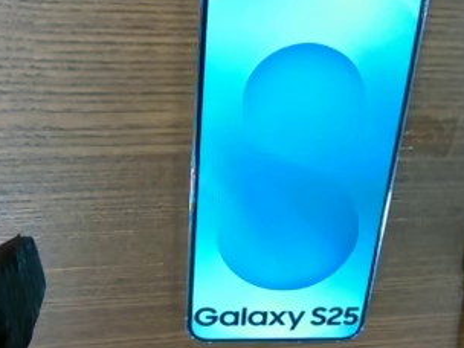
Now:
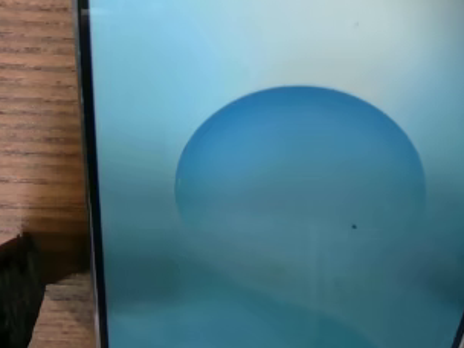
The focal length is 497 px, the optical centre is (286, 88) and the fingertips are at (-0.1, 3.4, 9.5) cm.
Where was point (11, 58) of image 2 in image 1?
[155, 39]
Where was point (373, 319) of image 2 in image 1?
[344, 178]
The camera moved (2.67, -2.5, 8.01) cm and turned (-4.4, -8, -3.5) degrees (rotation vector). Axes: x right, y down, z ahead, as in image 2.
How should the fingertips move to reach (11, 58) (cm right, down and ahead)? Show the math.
In image 1: (155, 39)
Lens distortion: small
Corrected for the turn = (155, 39) rotated by (4.4, 8, 3.5) degrees = (230, -4)
Disparity in x = 230 - 11 = 219 px
Pixels from centre = 230 - 286 = -56 px
Depth = (focal length · move right - pixels from centre · move ahead) / disparity = (497 · 2.67 - (-56) · 8.01) / 219 = (1326.99 - (-448.56)) / 219 = 1775.55 / 219 = 8.1 cm
Right of the camera = (x - centre x) · depth / focal length = (11 - 286) · 8.1 / 497 = -4.5 cm
Down from the camera = (y - centre y) · depth / focal length = (58 - 88) · 8.1 / 497 = -0.5 cm
Offset = (right, down, depth) - fingertips = (-4.5, -0.5, 8.1) - (-0.1, 3.4, 9.5) = (-4.4, -3.9, -1.4) cm
Would the fingertips close on that exact spot? no
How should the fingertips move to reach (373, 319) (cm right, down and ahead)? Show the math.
In image 1: (344, 178)
Lens distortion: small
Corrected for the turn = (344, 178) rotated by (4.4, 8, 3.5) degrees = (410, 146)
Disparity in y = 146 - 319 = -173 px
Pixels from centre = 146 - 88 = 58 px
Depth = (focal length · move down - pixels from centre · move ahead) / disparity = (497 · (-2.5) - 58 · 8.01) / (-173) = (-1242.5 - 464.58) / (-173) = -1707.08 / (-173) = 9.9 cm
Right of the camera = (x - centre x) · depth / focal length = (373 - 286) · 9.9 / 497 = 1.7 cm
Down from the camera = (y - centre y) · depth / focal length = (319 - 88) · 9.9 / 497 = 4.6 cm
Offset = (right, down, depth) - fingertips = (1.7, 4.6, 9.9) - (-0.1, 3.4, 9.5) = (1.8, 1.2, 0.4) cm
Would the fingertips close on that exact spot? maybe
